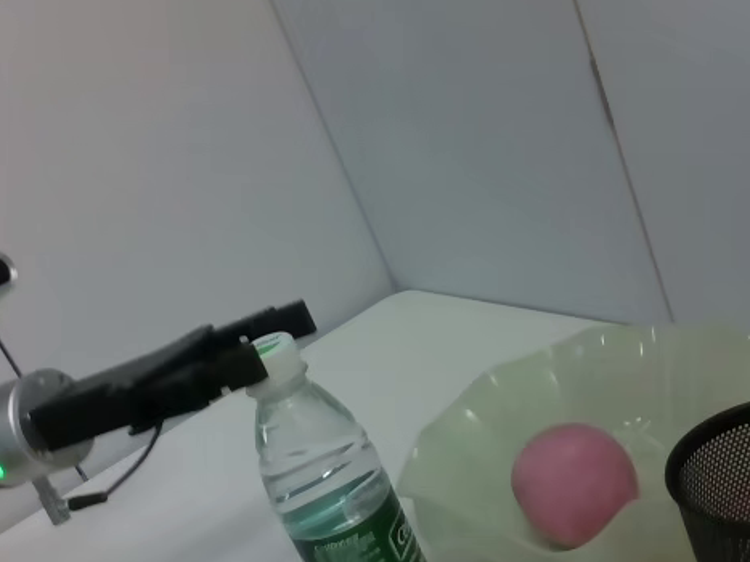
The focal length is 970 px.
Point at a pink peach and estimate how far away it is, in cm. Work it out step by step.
Position in the image: (572, 482)
Edges: (528, 520), (614, 440)
Size in the image = sqrt((614 - 528)**2 + (520 - 440)**2) = 117 px
Real size ~ 6.2 cm
Distance = focal length * real size / size in the image = 970 * 6.2 / 117 = 51.4 cm
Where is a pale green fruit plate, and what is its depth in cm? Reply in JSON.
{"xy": [472, 442], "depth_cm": 60.0}
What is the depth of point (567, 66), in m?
0.64
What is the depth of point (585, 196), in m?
0.70
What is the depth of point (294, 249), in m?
0.99
